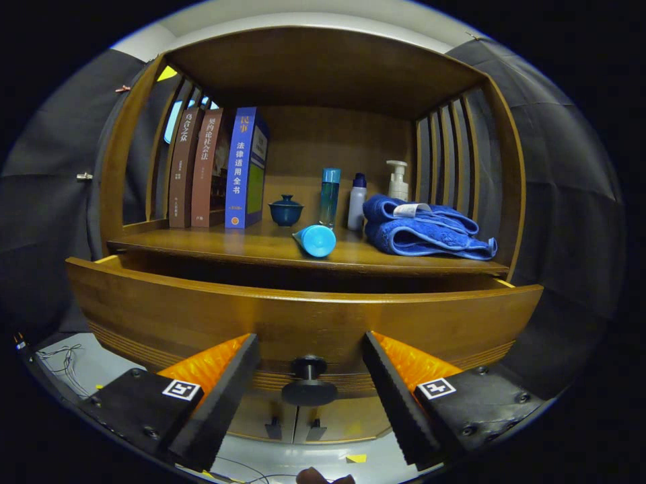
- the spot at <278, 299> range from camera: 129 mm
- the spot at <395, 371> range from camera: 87 mm
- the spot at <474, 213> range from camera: 297 mm
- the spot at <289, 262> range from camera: 195 mm
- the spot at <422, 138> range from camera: 469 mm
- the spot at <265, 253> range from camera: 211 mm
